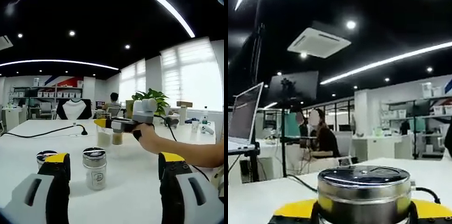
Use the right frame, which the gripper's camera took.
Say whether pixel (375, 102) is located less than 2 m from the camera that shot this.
No
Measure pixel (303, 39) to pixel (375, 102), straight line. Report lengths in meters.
3.25 m
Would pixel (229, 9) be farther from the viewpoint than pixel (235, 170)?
Yes
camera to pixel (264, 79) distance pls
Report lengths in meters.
5.50 m
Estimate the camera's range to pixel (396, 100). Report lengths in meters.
5.29 m
